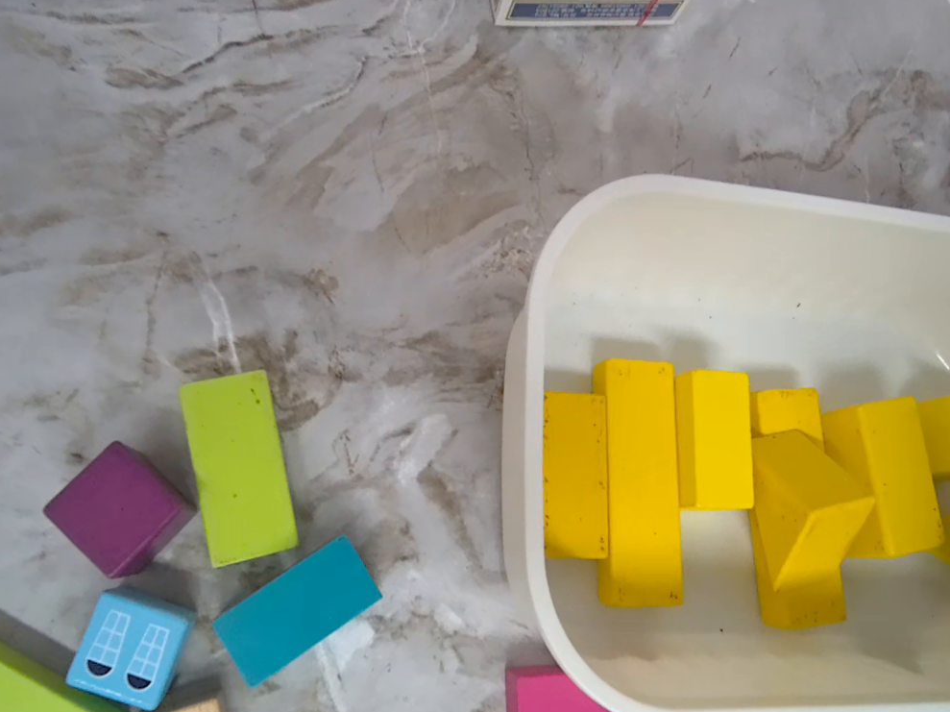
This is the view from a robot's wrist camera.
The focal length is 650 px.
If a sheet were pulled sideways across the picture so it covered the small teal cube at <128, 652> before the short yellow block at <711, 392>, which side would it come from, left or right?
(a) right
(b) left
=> (b)
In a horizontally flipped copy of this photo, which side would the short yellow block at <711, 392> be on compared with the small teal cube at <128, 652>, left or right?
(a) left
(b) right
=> (a)
